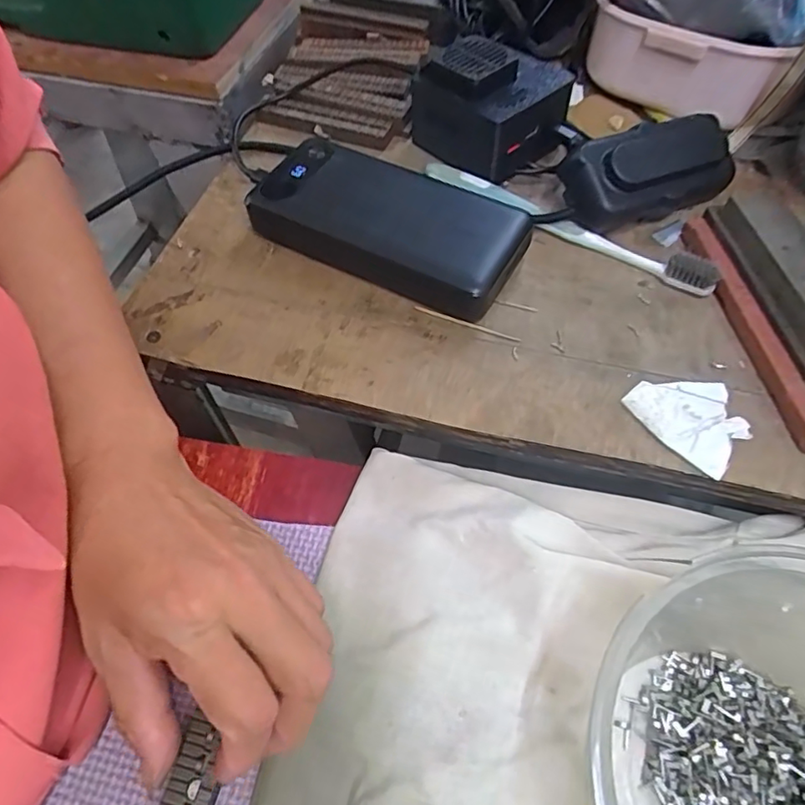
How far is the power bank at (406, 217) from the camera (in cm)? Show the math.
Opposite edges: (261, 180), (512, 273)
Real span ≈ 15.5 cm
Span in pixels = √((512 − 261)² + (273 − 180)²) = 268 px
Focal length ≈ 570 px
Distance from the camera = focal length × real span / span in pixels = 570 × 15.5 / 268 = 33.0 cm
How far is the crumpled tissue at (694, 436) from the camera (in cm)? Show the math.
Opposite edges: (626, 393), (728, 467)
Real span ≈ 6.0 cm
Span in pixels = √((728 − 626)² + (467 − 393)²) = 126 px
Distance from the camera = focal length × real span / span in pixels = 570 × 6.0 / 126 = 27.1 cm
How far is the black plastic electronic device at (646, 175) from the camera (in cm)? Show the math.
Opposite edges: (563, 198), (728, 142)
Real span ≈ 10.2 cm
Span in pixels = √((728 − 563)² + (198 − 142)²) = 174 px
Distance from the camera = focal length × real span / span in pixels = 570 × 10.2 / 174 = 33.4 cm
